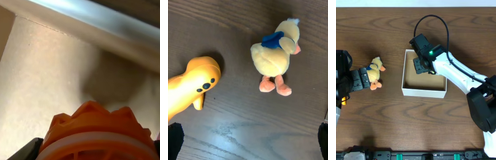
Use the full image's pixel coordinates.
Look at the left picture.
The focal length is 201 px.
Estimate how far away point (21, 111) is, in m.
0.144
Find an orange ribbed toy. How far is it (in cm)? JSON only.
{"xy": [94, 133], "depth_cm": 7.3}
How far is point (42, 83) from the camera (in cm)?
14.1
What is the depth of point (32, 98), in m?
0.142
